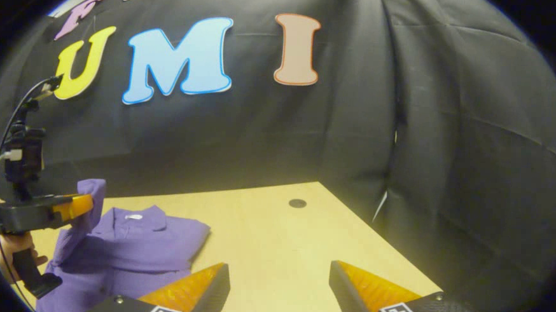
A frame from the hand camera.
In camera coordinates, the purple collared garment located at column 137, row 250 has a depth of 31 centimetres.
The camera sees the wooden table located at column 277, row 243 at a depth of 40 centimetres.
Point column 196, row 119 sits 54 centimetres from the camera.
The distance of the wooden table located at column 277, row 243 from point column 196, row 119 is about 43 centimetres.
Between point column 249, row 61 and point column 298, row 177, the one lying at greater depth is point column 298, row 177.
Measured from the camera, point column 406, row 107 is 57 centimetres away.
